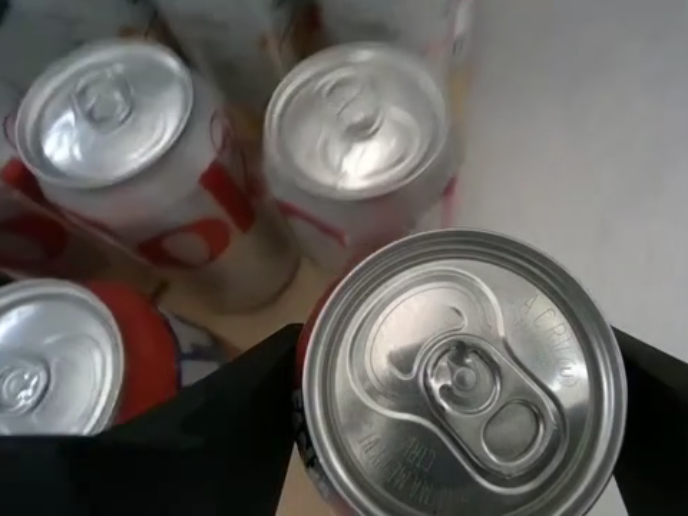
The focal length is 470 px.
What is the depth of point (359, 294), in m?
0.083
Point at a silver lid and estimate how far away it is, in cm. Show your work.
Pixel: (465, 377)
Edges: (304, 372), (624, 372)
Span in pixels = 624 - 304 = 320 px
True span ≈ 5.5 cm
Distance from the camera = focal length * true span / span in pixels = 470 * 5.5 / 320 = 8.1 cm
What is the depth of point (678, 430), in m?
0.066
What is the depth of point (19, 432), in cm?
11.0
